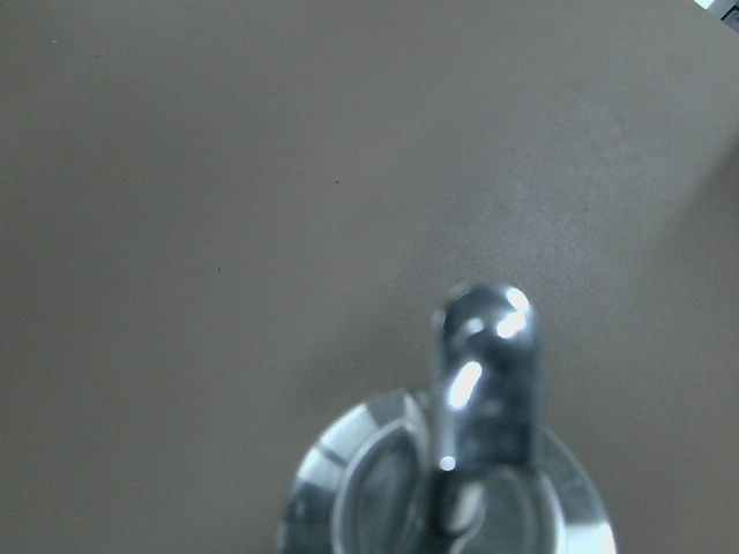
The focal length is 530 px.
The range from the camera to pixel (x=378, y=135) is 15 inches.
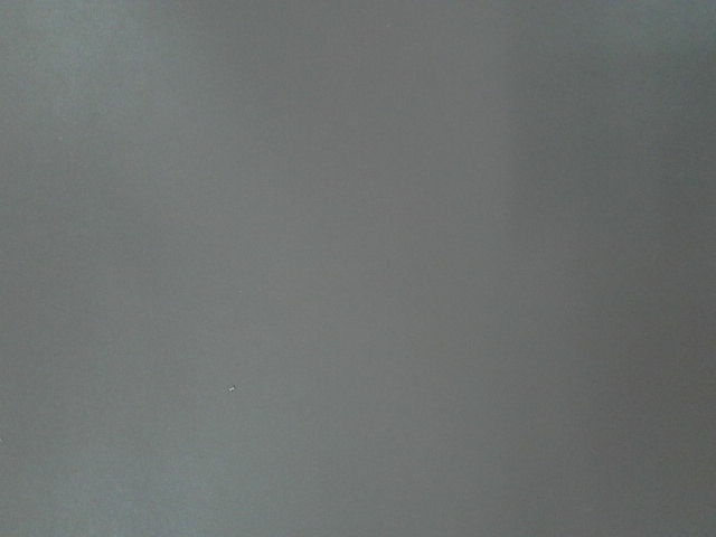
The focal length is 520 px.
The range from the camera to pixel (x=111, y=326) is 14 inches.
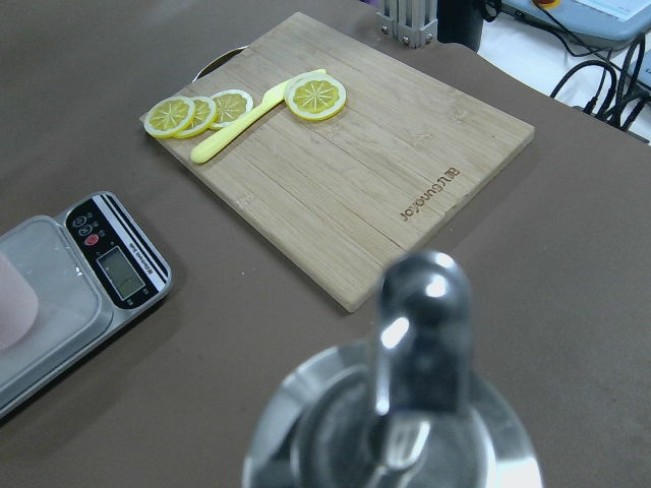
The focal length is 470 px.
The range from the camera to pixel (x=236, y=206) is 17 inches.
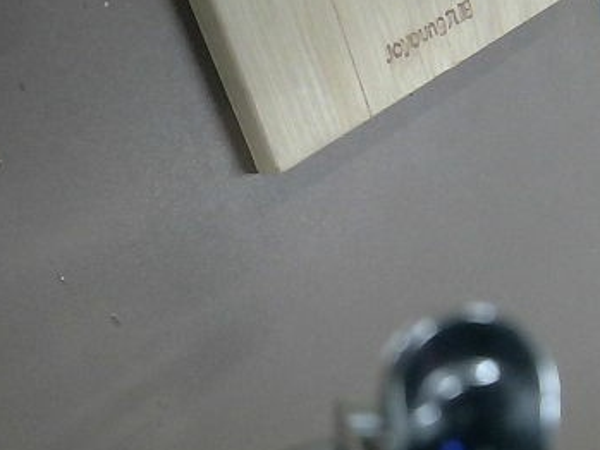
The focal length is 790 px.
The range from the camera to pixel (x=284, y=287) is 15 inches.
